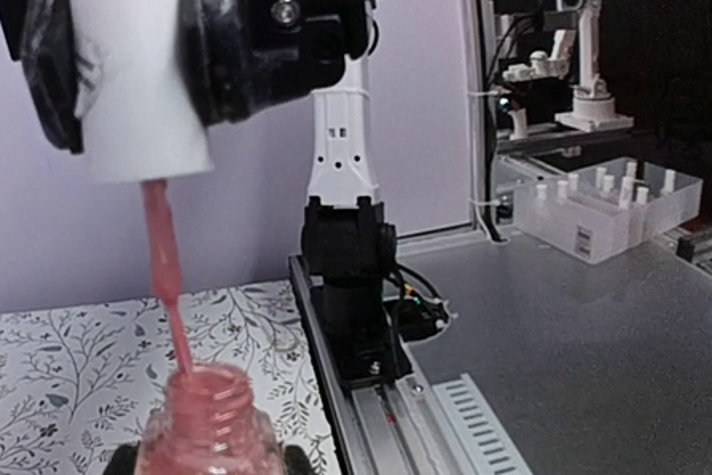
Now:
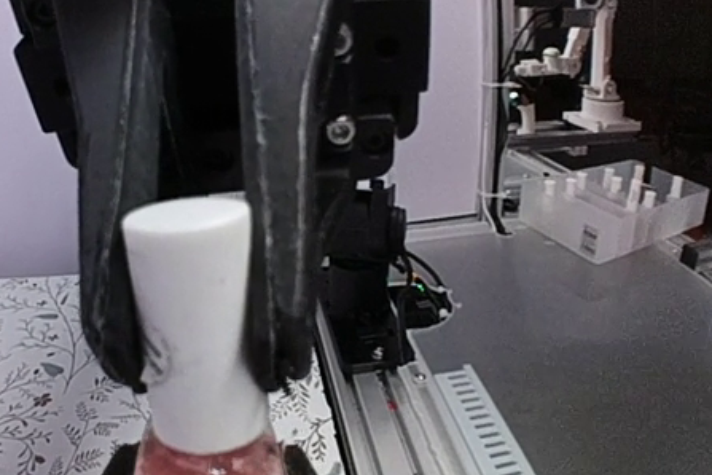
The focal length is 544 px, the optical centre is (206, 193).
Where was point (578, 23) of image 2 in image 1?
[561, 25]
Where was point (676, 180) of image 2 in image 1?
[668, 174]
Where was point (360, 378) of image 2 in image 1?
[359, 394]
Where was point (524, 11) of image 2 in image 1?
[505, 19]
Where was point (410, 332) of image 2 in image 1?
[406, 345]
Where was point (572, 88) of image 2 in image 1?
[563, 89]
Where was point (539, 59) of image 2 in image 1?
[526, 64]
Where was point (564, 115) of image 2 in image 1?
[556, 117]
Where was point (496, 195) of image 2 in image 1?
[489, 203]
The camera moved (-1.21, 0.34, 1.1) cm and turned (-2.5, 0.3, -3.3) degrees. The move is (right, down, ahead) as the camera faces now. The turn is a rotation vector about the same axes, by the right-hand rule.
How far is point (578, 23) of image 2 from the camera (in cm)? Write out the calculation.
Match in image 1: (561, 25)
Lens distortion: too large to triangulate
Estimated depth ~ 65.9 cm
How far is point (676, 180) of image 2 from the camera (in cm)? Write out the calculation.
Match in image 1: (668, 174)
Lens distortion: too large to triangulate
Estimated depth ~ 60.6 cm
